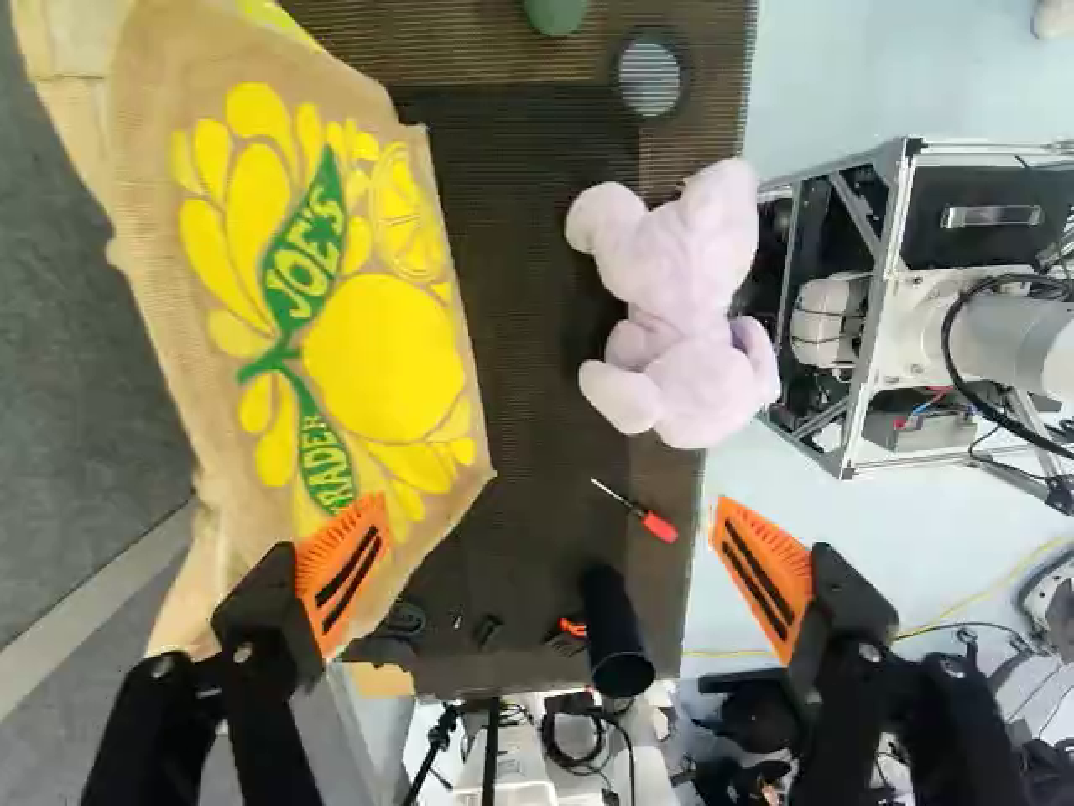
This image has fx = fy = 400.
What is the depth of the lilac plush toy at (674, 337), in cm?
38.4
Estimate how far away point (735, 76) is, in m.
0.427
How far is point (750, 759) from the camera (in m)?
1.966
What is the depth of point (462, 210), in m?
0.462
